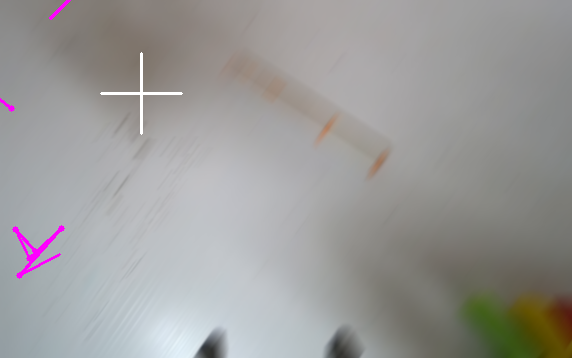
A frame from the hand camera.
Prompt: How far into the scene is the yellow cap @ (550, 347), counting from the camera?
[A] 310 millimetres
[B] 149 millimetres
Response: [B] 149 millimetres

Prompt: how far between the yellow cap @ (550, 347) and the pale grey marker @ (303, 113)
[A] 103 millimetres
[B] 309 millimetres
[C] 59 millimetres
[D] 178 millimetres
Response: [D] 178 millimetres

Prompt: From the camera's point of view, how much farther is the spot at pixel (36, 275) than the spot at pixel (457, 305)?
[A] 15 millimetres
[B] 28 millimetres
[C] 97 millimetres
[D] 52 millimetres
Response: [D] 52 millimetres

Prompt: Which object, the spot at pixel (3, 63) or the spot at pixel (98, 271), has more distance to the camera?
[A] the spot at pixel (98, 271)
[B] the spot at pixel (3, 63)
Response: [B] the spot at pixel (3, 63)

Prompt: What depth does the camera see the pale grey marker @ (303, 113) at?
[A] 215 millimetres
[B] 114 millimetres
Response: [A] 215 millimetres

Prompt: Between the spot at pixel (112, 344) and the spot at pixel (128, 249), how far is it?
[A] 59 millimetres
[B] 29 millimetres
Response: [A] 59 millimetres

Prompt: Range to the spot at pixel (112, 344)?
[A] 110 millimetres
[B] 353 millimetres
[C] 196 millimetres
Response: [C] 196 millimetres

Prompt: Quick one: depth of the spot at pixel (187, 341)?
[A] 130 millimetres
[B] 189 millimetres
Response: [B] 189 millimetres

